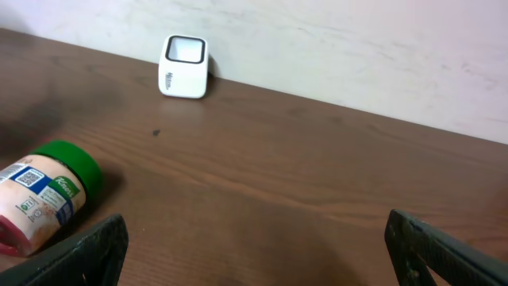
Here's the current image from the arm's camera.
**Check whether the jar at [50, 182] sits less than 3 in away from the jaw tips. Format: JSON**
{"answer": false}

